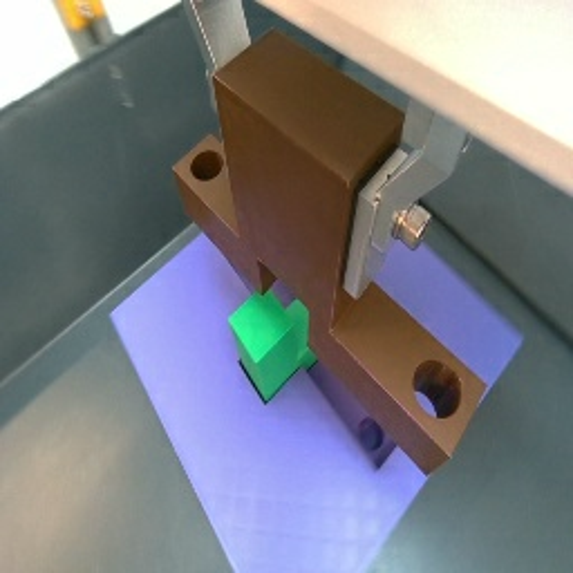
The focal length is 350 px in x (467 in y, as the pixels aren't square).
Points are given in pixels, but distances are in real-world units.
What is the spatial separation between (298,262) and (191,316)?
15.8cm

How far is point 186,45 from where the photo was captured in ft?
1.021

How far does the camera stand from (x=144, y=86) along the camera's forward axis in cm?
30.5

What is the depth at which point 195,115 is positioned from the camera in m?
0.344

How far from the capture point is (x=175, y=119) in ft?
1.096

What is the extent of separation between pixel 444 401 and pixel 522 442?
0.555ft

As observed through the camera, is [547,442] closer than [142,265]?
Yes

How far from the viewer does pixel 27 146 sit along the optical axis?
0.267 meters

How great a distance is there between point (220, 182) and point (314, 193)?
10.2 cm

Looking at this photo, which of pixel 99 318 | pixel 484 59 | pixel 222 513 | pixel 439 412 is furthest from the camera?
pixel 99 318

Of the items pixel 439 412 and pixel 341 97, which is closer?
pixel 341 97

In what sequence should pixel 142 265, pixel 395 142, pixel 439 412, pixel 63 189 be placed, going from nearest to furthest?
1. pixel 395 142
2. pixel 439 412
3. pixel 63 189
4. pixel 142 265

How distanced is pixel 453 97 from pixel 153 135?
31.3 cm

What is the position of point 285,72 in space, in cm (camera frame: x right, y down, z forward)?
(0.2, -5.5, 12.0)

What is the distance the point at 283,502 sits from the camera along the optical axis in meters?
0.223

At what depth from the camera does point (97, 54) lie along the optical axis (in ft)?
0.911

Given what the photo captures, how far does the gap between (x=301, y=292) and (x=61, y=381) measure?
275 millimetres

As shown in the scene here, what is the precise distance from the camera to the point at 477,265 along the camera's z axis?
345 millimetres

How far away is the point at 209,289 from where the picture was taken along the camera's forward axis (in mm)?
291

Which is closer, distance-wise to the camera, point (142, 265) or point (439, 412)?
point (439, 412)

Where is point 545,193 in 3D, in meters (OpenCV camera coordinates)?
(0.232, -0.061, 0.303)

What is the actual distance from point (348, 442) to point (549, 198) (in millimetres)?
242

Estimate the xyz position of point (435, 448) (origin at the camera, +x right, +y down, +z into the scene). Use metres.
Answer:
(0.063, 0.050, 0.141)
